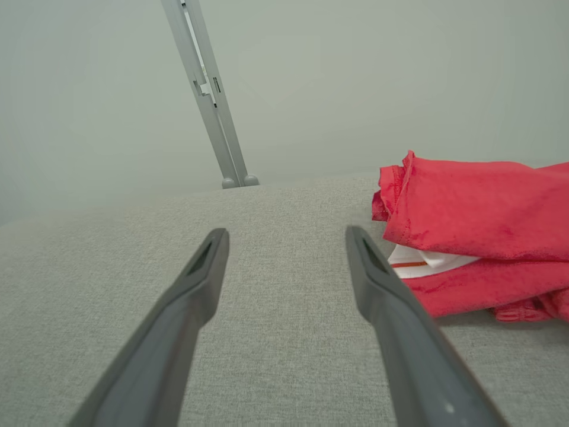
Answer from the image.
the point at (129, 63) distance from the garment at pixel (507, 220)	0.816 metres
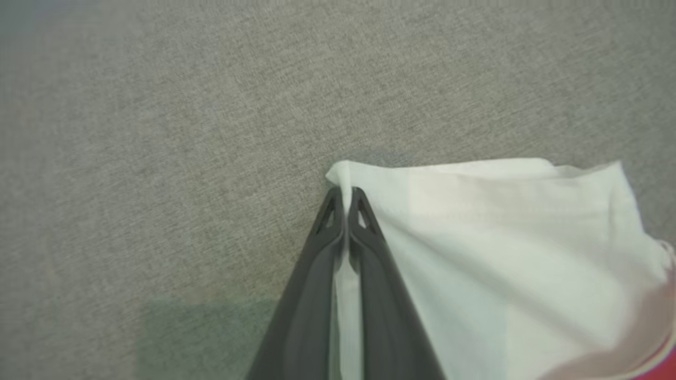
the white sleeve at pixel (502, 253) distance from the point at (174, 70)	0.170 metres
